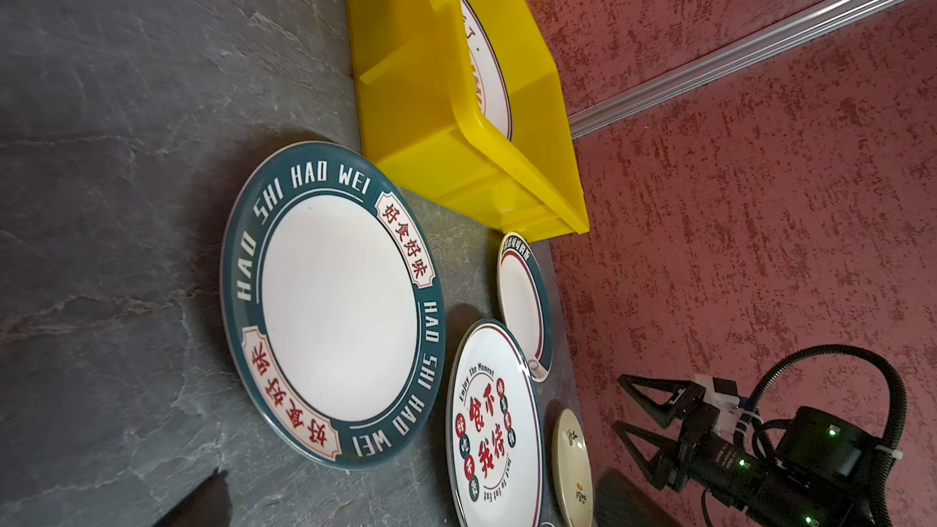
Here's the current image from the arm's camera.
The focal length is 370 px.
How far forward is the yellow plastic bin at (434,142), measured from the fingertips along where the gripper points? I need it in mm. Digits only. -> 206
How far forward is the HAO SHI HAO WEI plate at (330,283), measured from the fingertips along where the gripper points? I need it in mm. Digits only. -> 140
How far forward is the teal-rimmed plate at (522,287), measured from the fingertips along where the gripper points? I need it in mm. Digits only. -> 393
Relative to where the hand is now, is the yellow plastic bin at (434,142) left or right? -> right
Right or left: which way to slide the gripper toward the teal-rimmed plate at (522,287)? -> right
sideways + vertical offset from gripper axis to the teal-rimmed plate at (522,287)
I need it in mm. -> 151 right / 155 down
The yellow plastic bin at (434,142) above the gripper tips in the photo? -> yes
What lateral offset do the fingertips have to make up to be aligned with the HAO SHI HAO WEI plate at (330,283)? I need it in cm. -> 5 left
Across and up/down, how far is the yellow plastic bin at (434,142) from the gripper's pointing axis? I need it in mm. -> 14 right / 51 up
